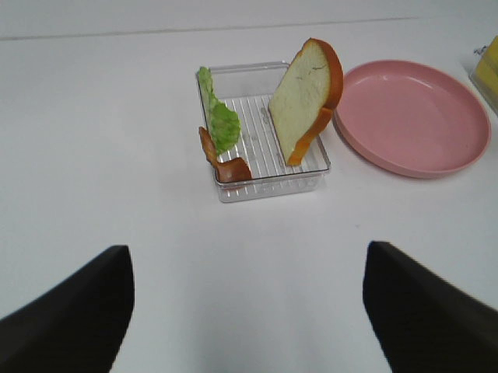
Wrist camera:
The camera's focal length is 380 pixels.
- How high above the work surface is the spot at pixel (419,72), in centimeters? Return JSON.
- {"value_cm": 2.4}
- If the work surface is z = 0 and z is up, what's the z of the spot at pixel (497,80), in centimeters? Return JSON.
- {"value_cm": 3.6}
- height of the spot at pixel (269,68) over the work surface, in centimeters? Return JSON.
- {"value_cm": 4.4}
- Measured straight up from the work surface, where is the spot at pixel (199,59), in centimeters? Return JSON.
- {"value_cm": 0.0}
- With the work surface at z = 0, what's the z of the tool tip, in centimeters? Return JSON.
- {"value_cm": 27.4}
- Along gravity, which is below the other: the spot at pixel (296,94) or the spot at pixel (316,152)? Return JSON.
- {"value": "spot at pixel (316,152)"}
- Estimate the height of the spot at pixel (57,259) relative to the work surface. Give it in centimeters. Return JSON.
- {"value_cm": 0.0}
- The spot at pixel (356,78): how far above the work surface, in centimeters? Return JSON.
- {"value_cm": 1.6}
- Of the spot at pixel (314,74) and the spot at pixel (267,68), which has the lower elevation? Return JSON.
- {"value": "spot at pixel (267,68)"}
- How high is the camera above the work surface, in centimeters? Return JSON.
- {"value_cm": 39.1}
